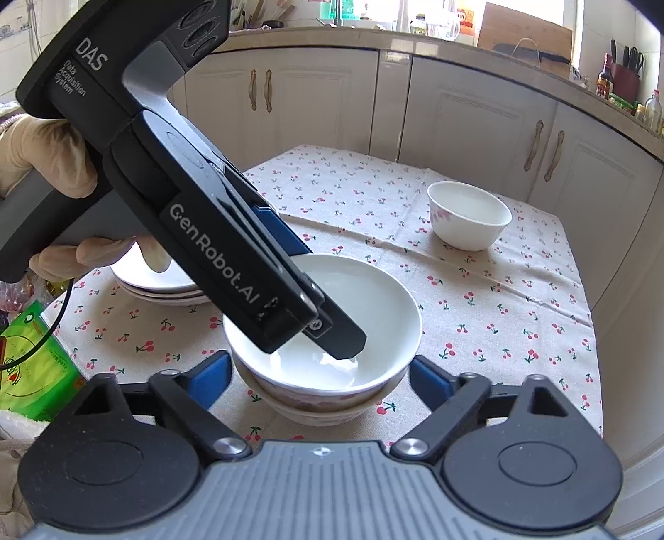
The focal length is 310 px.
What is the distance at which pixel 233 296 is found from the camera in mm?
75

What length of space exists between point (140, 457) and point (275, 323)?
4.7cm

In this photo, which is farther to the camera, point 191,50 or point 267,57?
point 267,57

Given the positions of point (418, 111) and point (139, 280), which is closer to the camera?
point (139, 280)

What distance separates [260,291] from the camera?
0.250 feet

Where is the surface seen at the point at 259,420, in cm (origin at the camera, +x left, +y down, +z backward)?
(4.0, 8.9, -18.7)

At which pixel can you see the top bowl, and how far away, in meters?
(373, 307), 0.180 meters

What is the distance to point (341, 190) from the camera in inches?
17.74

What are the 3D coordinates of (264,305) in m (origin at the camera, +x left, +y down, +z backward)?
(0.014, 0.005, -0.077)

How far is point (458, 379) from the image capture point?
0.10 metres

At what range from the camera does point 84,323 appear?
0.779 ft

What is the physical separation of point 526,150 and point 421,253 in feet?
1.81

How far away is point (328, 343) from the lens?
0.12 meters

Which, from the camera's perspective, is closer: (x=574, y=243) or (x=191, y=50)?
(x=191, y=50)

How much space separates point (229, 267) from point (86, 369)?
0.23 meters

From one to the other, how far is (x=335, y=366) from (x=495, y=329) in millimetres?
173

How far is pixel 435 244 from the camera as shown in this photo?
0.35 meters

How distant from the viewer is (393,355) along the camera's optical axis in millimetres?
150
